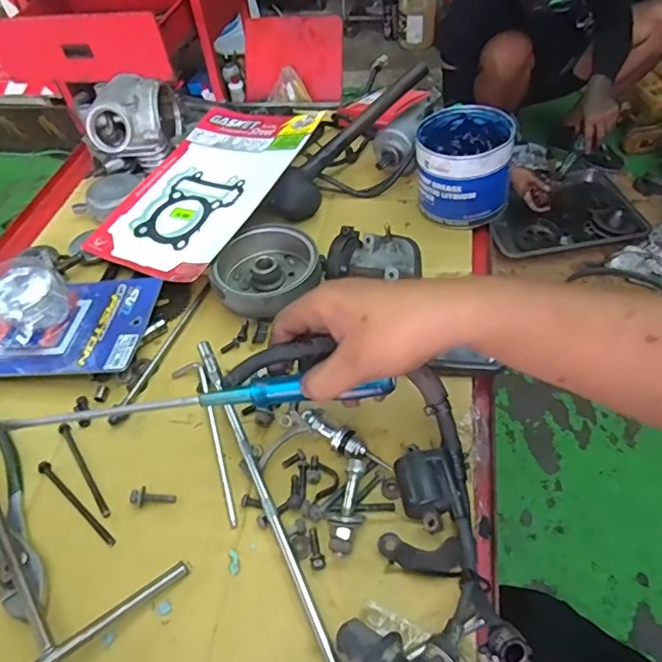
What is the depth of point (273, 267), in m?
0.526
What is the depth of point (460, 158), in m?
0.550
